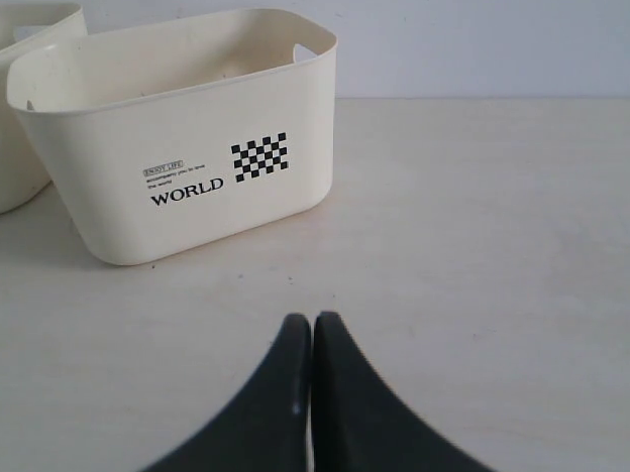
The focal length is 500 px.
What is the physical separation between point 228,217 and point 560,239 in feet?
0.870

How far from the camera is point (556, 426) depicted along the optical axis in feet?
0.904

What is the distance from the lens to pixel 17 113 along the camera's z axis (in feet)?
1.021

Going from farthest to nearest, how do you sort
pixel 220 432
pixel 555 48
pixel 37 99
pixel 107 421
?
1. pixel 555 48
2. pixel 37 99
3. pixel 107 421
4. pixel 220 432

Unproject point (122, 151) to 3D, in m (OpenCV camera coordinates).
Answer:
(-0.126, -0.055, 0.326)

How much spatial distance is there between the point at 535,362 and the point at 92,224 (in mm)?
312

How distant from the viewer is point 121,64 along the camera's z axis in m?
0.464

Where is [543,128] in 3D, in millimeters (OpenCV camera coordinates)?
(252, -119, 548)

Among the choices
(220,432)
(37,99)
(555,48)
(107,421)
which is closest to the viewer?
(220,432)

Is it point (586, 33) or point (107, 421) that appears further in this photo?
point (586, 33)

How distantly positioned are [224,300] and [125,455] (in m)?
0.120

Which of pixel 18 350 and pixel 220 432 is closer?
pixel 220 432

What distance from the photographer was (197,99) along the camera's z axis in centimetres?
32.6

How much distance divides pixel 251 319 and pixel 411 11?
420 millimetres

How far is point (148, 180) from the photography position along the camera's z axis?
13.72 inches

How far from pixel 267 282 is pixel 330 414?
0.302 metres

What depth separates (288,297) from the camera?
366 millimetres

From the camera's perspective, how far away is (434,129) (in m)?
0.563

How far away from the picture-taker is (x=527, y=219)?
16.53 inches

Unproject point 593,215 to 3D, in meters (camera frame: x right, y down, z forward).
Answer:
(0.232, -0.017, 0.418)

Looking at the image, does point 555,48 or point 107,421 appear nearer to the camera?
point 107,421

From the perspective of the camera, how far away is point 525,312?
0.340 meters

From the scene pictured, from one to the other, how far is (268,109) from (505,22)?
0.359m
